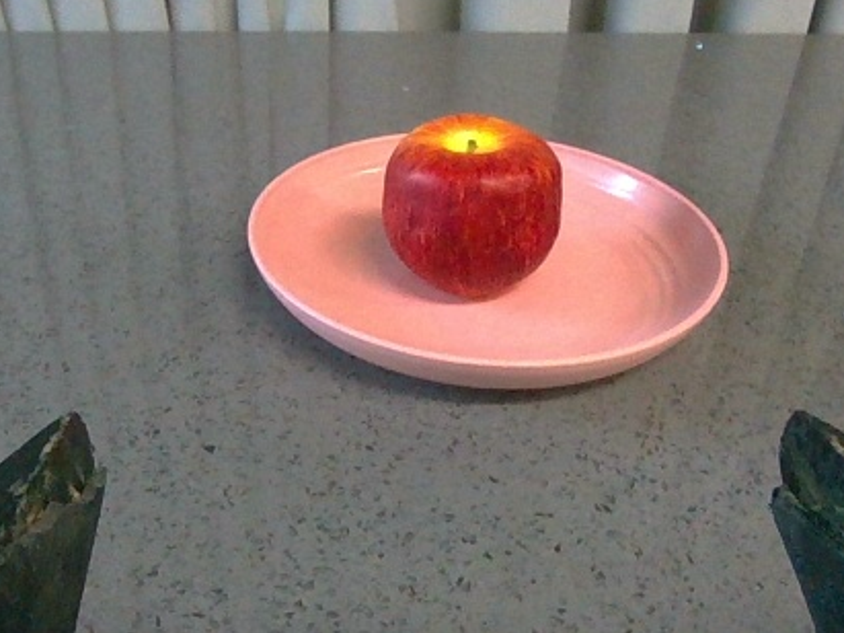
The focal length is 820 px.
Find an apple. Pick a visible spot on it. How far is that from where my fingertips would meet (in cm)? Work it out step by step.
Where the fingertips would meet: at (420, 425), depth: about 10.2 cm
Apple: at (475, 179), depth: about 29.8 cm
Forward = object depth - fingertip depth = 29.8 - 10.2 = 19.6 cm
Right of the fingertips: about 3.7 cm
Down from the fingertips: about -4.8 cm
Straight-line distance = sqrt(forward^2 + right^2 + down^2) = sqrt(19.6^2 + 3.7^2 + (-4.8)^2) = 20.5 cm
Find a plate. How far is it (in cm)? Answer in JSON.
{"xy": [633, 272], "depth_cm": 35.1}
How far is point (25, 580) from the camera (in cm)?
8.0
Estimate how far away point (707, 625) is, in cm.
21.1
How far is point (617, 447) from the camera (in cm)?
26.8
